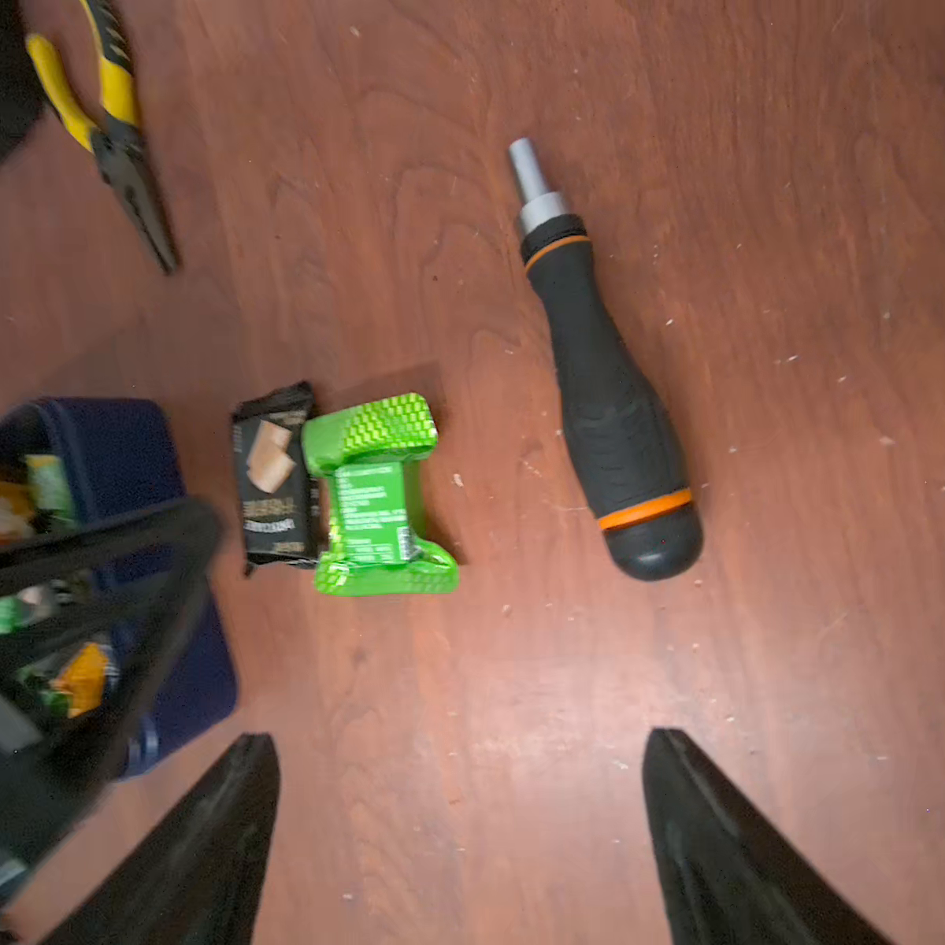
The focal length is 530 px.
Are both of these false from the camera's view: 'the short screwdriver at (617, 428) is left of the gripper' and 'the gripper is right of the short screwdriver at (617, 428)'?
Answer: Yes
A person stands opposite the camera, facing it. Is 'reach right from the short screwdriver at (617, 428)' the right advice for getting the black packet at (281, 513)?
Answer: Yes
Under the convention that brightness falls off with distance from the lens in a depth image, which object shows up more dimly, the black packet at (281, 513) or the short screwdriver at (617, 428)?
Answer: The black packet
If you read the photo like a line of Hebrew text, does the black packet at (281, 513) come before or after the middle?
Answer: After
